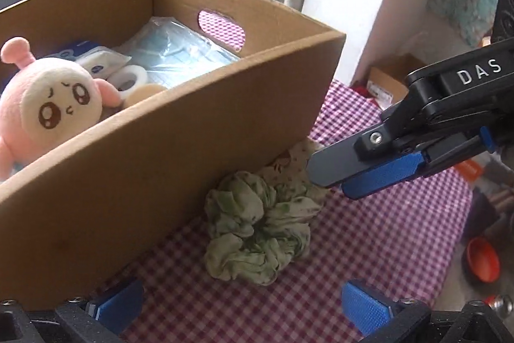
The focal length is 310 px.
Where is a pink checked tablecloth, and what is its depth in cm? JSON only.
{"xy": [366, 246], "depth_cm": 23.3}
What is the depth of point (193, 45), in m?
0.305
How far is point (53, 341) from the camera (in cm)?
7.4
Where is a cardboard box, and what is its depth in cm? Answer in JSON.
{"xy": [117, 183], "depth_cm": 13.4}
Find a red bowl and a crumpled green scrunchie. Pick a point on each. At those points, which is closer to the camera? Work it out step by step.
Red bowl: pixel (483, 259), depth ≈ 74.3 cm
Crumpled green scrunchie: pixel (258, 225), depth ≈ 20.6 cm
Comparison: 20.6 < 74.3
Closer to the camera: crumpled green scrunchie
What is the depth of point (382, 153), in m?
0.124
